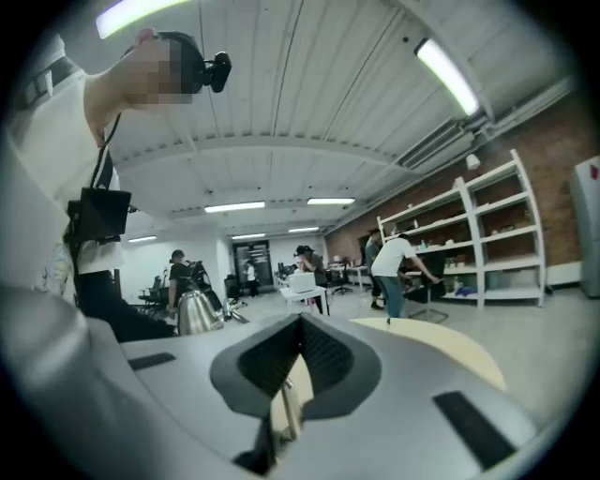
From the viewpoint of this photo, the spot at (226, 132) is 135.0 centimeters away.
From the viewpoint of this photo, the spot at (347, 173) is 267.9 centimeters away.
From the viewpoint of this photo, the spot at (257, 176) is 238.1 centimeters away.
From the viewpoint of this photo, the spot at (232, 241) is 496.5 centimeters away.
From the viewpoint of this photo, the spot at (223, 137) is 140.1 centimeters away.
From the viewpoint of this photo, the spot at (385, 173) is 260.7 centimeters away.
